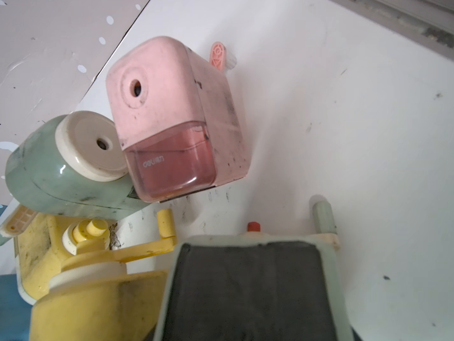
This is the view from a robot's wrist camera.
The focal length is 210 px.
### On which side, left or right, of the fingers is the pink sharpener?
left

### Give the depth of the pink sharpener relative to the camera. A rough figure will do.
4in

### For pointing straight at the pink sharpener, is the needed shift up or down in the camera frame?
up

